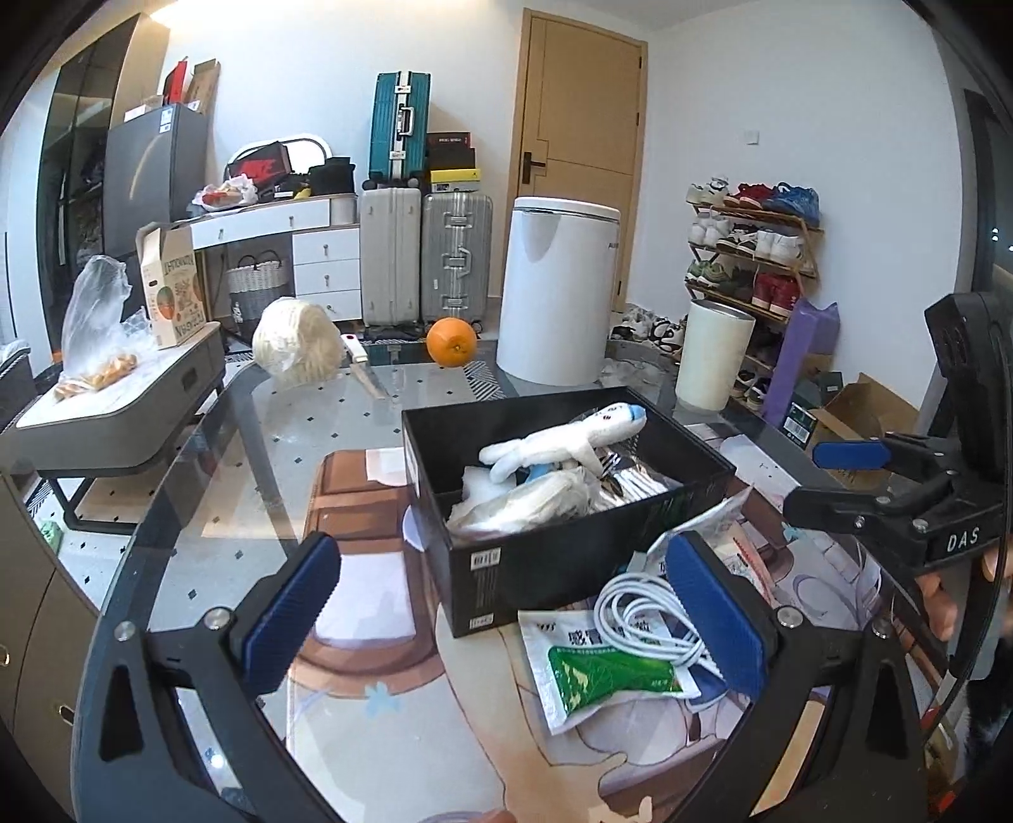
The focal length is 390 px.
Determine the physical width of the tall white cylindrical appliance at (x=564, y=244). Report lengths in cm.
I'd say 13.3 centimeters.
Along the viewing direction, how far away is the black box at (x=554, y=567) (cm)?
The depth is 17.6 centimeters.
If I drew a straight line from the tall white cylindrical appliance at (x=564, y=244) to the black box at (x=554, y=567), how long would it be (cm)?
That's roughly 34.5 centimeters.
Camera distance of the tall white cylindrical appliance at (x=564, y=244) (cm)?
Approximately 39.3 centimeters.
